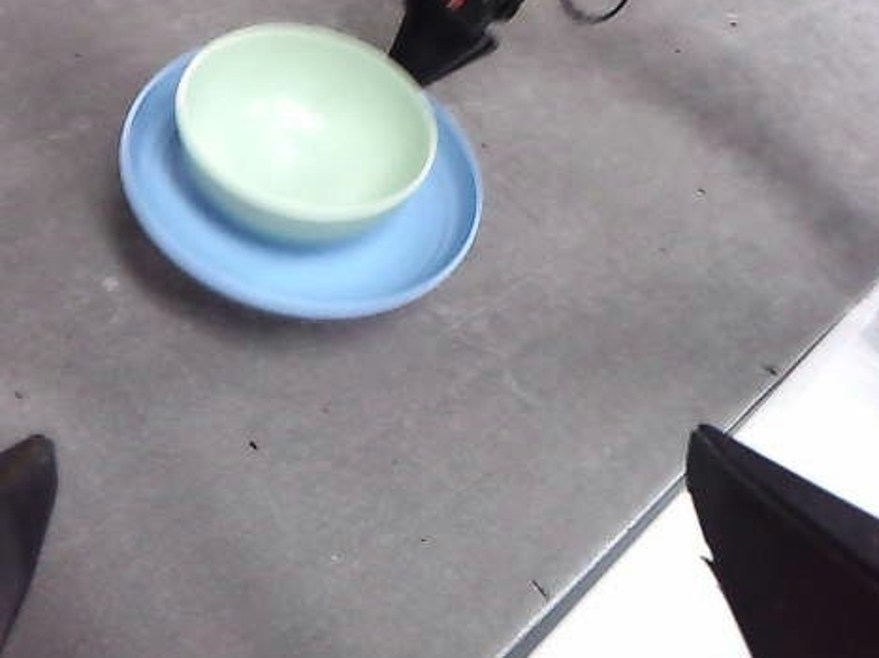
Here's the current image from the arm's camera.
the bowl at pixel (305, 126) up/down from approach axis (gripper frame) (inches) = down 1.7
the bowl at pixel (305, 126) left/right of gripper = left
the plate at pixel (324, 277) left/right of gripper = left
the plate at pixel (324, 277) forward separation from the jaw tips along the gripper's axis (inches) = 13.7
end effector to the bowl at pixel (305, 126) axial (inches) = 16.6
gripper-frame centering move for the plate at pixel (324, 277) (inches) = left 1.2 and down 4.5
